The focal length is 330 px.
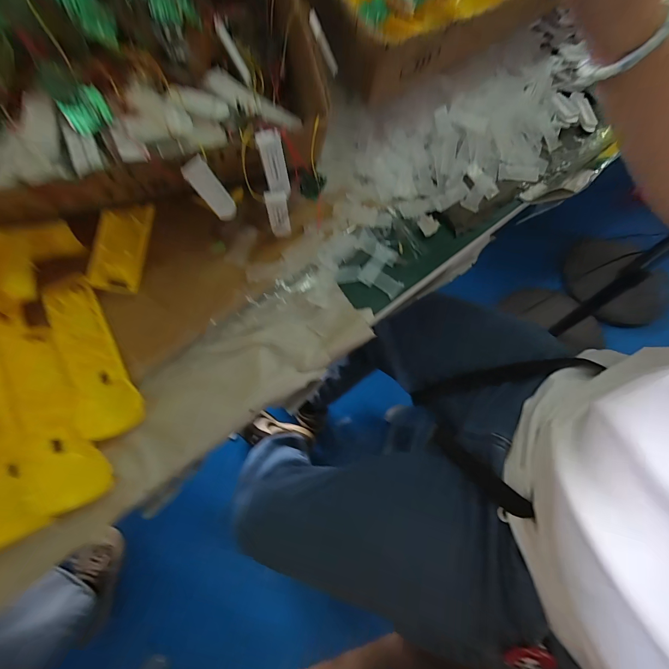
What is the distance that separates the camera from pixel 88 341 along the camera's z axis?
319 mm

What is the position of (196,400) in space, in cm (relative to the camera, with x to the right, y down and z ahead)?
(-12.9, 6.2, 30.9)

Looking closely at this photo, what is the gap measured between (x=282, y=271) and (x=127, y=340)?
16.6 centimetres

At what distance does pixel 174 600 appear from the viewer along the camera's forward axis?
0.95 meters

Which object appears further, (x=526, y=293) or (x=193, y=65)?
(x=526, y=293)

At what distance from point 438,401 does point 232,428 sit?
0.34 m

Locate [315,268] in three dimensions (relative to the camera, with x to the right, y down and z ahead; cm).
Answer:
(-2.0, -7.0, 35.2)

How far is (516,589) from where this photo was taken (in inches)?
13.48

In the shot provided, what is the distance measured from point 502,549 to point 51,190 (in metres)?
0.54

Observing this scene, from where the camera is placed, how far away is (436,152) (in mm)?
403

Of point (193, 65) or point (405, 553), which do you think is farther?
point (405, 553)

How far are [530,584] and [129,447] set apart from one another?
0.41 metres

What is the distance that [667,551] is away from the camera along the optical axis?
210mm

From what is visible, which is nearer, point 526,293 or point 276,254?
point 276,254

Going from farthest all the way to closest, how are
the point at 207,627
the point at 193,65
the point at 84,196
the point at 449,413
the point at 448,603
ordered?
the point at 207,627 > the point at 449,413 > the point at 448,603 > the point at 193,65 > the point at 84,196

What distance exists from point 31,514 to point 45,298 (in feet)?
0.63

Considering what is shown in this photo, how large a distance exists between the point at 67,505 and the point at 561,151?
653 millimetres

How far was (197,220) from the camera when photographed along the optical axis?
14.10 inches

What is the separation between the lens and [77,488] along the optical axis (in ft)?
0.90

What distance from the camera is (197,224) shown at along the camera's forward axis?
0.36m

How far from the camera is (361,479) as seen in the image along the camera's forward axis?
0.48m

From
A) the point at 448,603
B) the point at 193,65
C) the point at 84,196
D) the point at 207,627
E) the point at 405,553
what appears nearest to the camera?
the point at 84,196

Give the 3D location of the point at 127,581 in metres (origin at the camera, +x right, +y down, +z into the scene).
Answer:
(-0.570, 0.681, 0.914)
